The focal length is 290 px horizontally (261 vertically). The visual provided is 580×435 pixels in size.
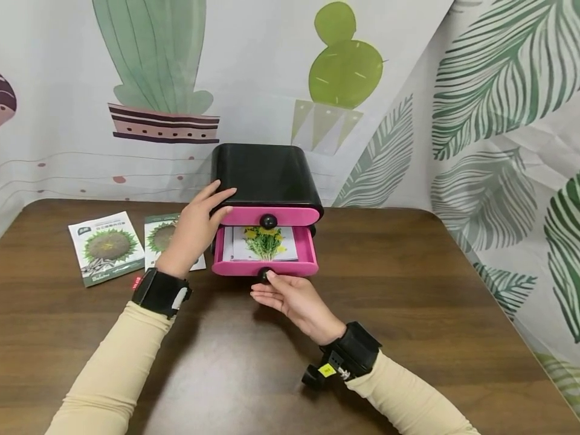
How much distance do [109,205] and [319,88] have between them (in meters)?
0.540

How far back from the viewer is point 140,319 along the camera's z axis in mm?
334

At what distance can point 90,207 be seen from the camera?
63.5 cm

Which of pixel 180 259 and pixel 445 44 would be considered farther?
pixel 445 44

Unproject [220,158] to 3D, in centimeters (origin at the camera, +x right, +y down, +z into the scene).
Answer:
(-13.5, -12.6, 55.3)

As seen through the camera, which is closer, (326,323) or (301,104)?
(326,323)

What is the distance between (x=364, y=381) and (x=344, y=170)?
0.450m

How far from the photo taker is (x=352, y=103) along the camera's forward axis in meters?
0.533

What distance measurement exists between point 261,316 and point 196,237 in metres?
0.220

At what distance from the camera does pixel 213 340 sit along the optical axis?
46.7 cm

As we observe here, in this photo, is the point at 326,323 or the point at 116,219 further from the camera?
the point at 116,219

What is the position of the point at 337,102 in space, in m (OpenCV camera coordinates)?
(0.084, -0.230, 0.531)

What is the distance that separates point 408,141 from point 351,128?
14.7cm

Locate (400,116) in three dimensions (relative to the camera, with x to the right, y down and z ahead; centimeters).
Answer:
(21.2, -21.7, 58.0)

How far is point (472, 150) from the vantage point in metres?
0.614

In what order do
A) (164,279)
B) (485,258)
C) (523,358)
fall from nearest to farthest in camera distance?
(164,279) → (523,358) → (485,258)

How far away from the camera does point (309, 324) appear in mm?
409

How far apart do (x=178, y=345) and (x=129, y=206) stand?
378mm

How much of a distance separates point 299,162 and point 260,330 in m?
0.346

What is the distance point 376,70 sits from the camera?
1.591 feet

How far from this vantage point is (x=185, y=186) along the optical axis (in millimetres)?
644

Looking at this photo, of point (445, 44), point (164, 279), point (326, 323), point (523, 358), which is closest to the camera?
point (164, 279)

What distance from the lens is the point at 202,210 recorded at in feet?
1.363
